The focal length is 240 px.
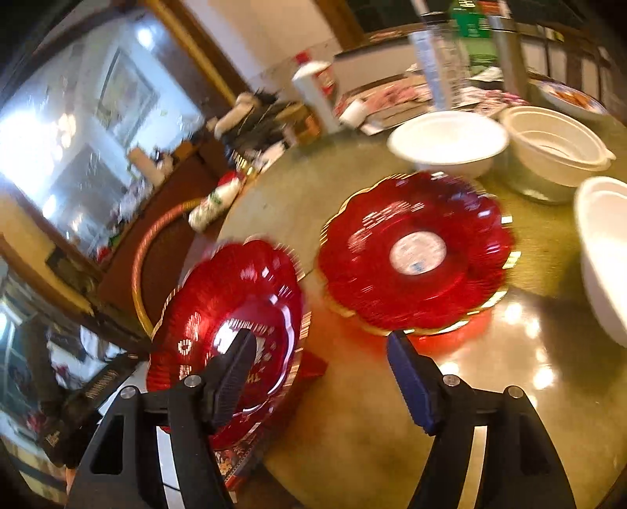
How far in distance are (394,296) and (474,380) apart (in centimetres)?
9.7

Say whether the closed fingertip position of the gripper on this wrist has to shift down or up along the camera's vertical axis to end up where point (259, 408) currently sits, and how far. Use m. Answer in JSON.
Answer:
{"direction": "down", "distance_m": 0.053}

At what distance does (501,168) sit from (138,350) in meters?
0.450

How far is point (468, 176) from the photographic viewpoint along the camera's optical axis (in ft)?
0.639

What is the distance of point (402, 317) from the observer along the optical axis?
0.152 meters

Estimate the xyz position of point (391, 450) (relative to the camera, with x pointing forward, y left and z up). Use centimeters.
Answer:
(14.2, -5.5, -14.0)

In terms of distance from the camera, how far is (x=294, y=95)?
4.902ft

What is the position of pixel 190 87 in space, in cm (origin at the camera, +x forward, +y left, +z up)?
(110.3, 87.8, 123.6)

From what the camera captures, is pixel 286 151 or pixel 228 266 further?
pixel 286 151

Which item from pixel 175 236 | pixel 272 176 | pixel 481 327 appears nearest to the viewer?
pixel 481 327

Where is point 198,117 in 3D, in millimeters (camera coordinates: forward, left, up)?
(1084, 717, 897)

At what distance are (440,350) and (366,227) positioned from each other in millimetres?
129

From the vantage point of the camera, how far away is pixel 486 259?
5.72 inches

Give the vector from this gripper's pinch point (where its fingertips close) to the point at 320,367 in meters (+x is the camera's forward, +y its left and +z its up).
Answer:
(0.060, 0.001, -0.044)

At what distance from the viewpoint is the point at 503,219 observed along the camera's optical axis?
0.461 ft

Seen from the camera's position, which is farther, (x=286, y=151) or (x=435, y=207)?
(x=286, y=151)

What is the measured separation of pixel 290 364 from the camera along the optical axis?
140 mm

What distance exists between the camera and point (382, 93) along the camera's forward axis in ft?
1.271

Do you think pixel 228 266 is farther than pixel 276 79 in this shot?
No

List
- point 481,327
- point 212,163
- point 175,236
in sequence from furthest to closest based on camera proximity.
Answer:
point 212,163
point 175,236
point 481,327

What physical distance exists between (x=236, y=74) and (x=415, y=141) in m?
1.697

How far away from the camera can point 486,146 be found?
0.179 meters

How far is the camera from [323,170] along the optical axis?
40.5 centimetres

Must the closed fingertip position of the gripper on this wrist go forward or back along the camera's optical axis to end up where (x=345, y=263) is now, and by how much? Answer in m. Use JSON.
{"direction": "forward", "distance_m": 0.077}

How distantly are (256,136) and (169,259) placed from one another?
78.3 cm

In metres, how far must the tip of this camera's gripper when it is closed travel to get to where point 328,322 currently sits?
0.109

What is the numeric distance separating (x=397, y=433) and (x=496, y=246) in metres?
0.160
